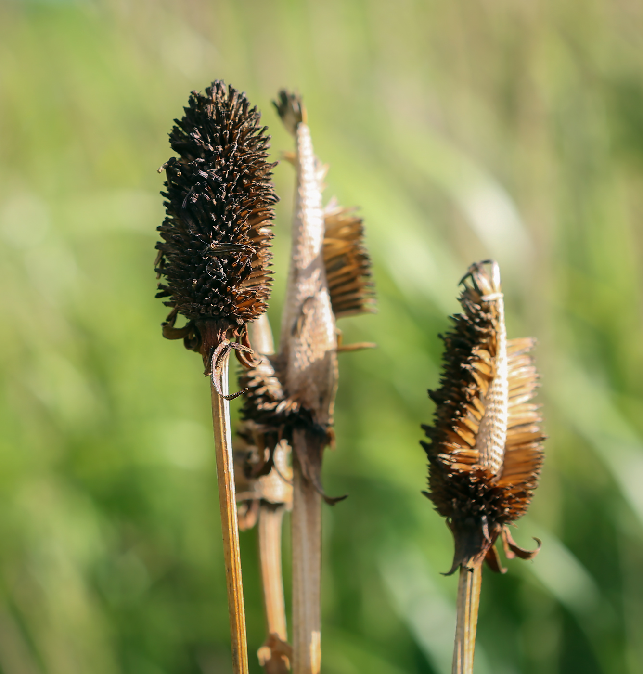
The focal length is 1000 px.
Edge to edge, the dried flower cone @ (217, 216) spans 0.015 m.
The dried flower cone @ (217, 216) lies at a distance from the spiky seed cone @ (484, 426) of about 0.052 m.
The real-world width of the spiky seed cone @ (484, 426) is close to 0.018 m.
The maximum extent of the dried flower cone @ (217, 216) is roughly 0.038 m.
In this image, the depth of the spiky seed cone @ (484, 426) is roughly 0.154 m.
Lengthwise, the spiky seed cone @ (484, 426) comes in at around 0.047 m.
